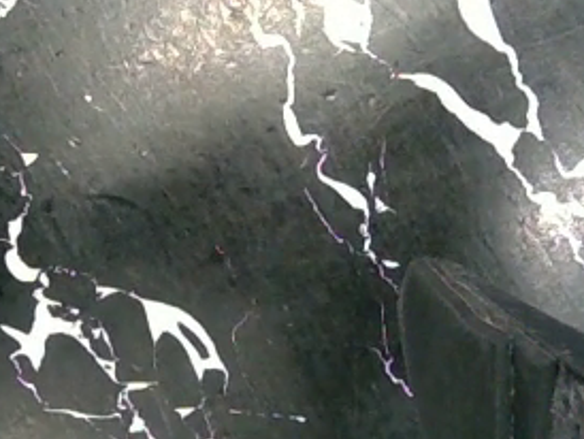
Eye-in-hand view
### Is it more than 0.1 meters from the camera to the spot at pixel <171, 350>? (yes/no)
Yes

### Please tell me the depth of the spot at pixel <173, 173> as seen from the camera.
Around 0.201 meters

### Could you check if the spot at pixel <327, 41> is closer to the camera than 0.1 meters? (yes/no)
No

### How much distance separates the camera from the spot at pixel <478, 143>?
Around 0.191 meters

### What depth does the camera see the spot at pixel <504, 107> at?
Around 0.189 meters

